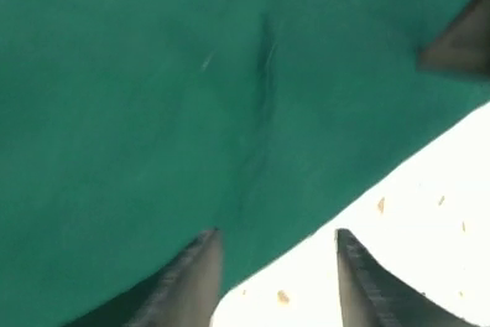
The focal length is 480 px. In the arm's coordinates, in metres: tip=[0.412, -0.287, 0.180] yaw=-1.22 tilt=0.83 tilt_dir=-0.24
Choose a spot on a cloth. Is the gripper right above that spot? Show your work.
Cloth: pixel (157, 46)
Going straight down, the gripper lands at: (141, 153)
Offset right in the image ≈ 0.012 m
Offset up in the image ≈ 0.063 m
Image right, in the arm's axes = (cos(yaw), sin(yaw)) = (cos(-1.22), sin(-1.22)) = (0.344, -0.939)
Image up, in the arm's axes = (-sin(yaw), cos(yaw)) = (0.939, 0.344)
Move = offset right × image right + offset up × image up = 0.012 × (0.344, -0.939) + 0.063 × (0.939, 0.344) = (0.063, 0.010) m
Goal = tip + move = (0.412, -0.287) + (0.063, 0.010) = (0.475, -0.277) m
Length of the move = √(0.063² + 0.010²) = 0.064 m
Lined up (within 0.02 m)? 0.064 ≥ 0.02, so no
